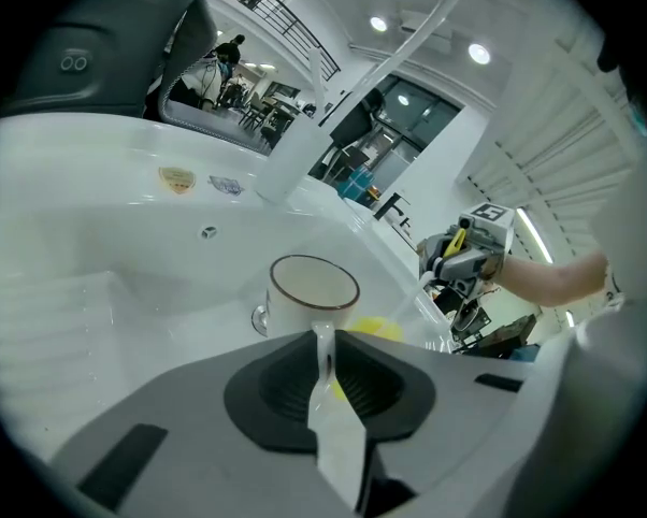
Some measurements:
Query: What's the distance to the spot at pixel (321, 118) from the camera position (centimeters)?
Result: Estimated at 15.5 cm.
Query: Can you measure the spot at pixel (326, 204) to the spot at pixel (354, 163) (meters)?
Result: ~2.450 m
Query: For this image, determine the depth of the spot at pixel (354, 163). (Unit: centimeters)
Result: About 230.5 cm from the camera.
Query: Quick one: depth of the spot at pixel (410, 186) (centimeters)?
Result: It's 348.6 cm away.
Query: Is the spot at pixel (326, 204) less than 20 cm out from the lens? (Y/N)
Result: N.
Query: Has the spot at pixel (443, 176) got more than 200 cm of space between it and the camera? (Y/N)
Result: Y.
